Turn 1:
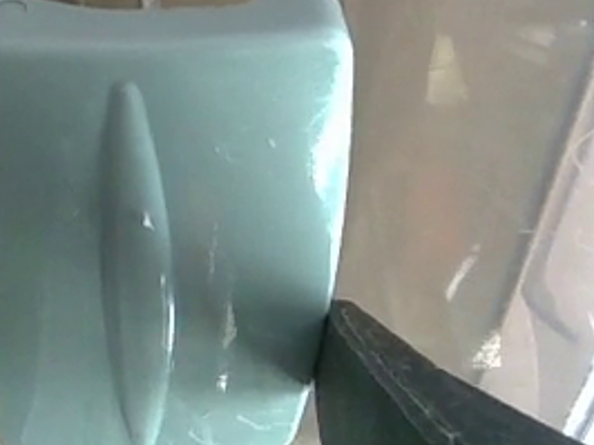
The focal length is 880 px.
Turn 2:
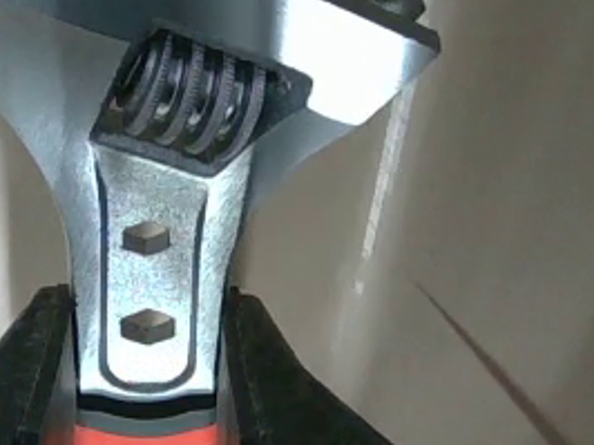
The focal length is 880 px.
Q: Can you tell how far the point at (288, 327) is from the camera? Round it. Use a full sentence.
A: Seen from the camera, the point at (288, 327) lies at a depth of 26 cm.
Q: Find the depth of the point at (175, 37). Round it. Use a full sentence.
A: The point at (175, 37) lies at roughly 9 cm from the camera.
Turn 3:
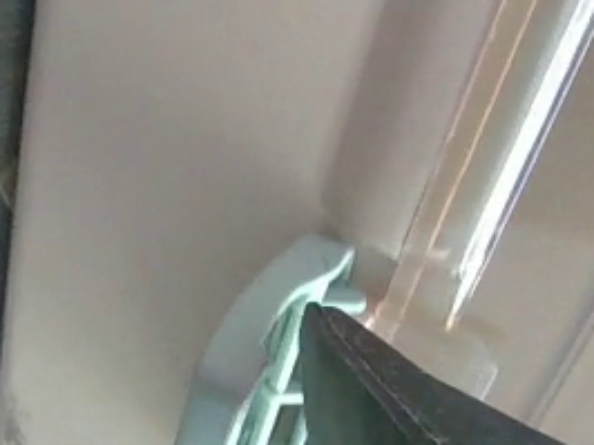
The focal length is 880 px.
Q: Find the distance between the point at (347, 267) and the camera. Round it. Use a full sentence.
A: The point at (347, 267) appears at a camera distance of 18 cm.
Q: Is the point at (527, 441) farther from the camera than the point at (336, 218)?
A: no
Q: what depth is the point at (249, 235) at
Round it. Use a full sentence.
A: The point at (249, 235) lies at roughly 20 cm from the camera.
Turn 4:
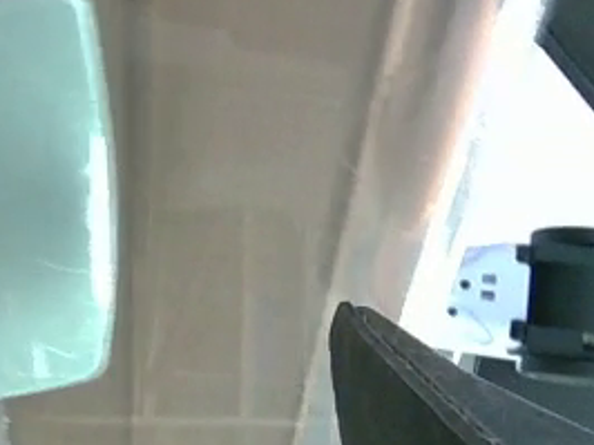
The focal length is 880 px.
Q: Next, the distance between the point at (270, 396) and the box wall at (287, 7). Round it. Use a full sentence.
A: Measured in 3D, the distance from the point at (270, 396) to the box wall at (287, 7) is 10 cm.
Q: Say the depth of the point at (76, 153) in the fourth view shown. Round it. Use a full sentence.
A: The depth of the point at (76, 153) in the fourth view shown is 13 cm.
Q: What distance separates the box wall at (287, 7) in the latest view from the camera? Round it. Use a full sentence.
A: In camera coordinates, the box wall at (287, 7) in the latest view has a depth of 14 cm.
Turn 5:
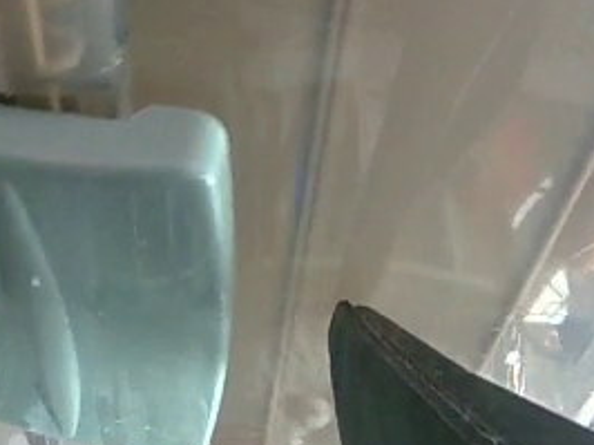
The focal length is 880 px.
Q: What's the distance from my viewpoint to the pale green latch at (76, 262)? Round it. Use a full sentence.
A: Relative to the camera, the pale green latch at (76, 262) sits at a depth of 12 cm.
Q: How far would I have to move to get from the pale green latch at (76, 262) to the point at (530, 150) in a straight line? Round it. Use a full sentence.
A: The Euclidean distance from the pale green latch at (76, 262) to the point at (530, 150) measures 7 cm.
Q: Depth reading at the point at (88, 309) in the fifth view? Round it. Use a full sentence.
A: Seen from the camera, the point at (88, 309) in the fifth view lies at a depth of 13 cm.
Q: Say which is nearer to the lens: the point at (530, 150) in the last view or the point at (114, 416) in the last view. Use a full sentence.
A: Of the two, the point at (530, 150) in the last view and the point at (114, 416) in the last view, the one nearest the camera is the point at (530, 150) in the last view.
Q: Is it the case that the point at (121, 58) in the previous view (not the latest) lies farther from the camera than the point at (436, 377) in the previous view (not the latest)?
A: yes
